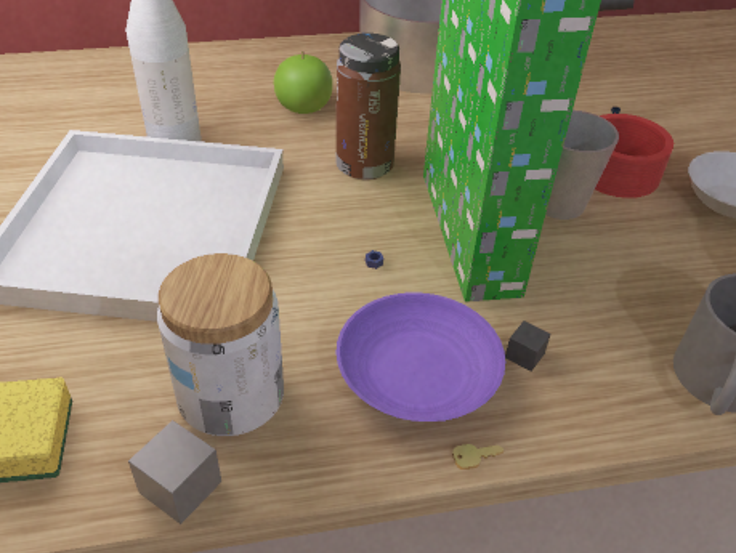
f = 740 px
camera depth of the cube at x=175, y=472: 50.0 centimetres
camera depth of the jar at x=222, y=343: 50.0 centimetres
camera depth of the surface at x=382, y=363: 62.6 centimetres
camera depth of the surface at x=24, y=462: 52.1 centimetres
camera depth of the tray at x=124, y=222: 74.8 centimetres
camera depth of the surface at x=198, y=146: 81.4 centimetres
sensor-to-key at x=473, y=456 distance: 56.4 centimetres
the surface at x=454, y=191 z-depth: 69.5 centimetres
